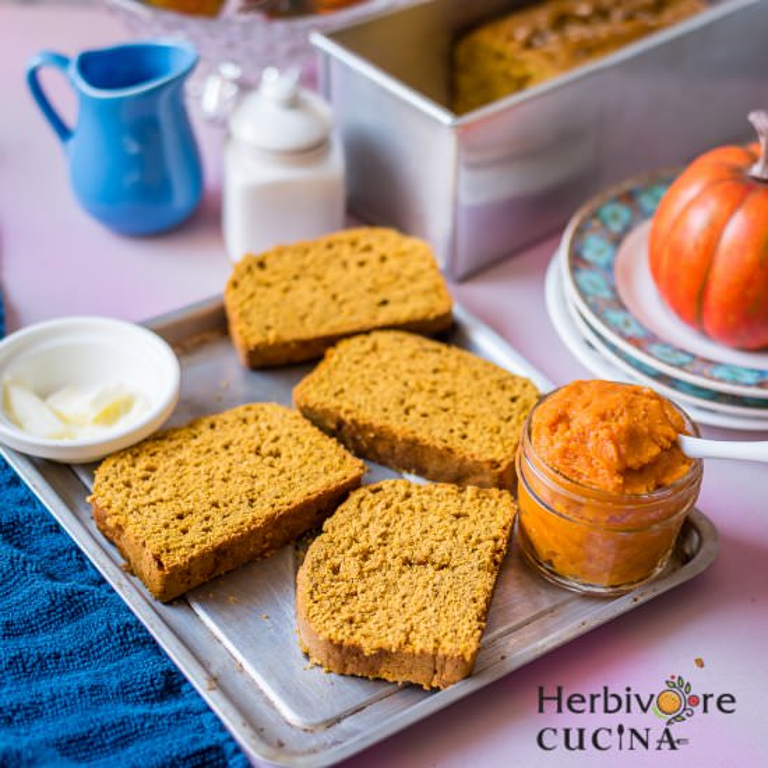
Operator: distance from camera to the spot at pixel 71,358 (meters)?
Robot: Approximately 0.826 m.
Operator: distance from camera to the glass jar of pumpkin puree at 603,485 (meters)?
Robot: Approximately 0.707 m.
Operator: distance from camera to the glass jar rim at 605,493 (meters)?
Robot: Approximately 0.705 m.
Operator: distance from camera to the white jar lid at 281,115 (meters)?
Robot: Approximately 0.886 m.
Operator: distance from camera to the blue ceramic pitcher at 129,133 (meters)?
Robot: Approximately 0.891 m.
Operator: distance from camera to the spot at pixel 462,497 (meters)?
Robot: Approximately 0.764 m.
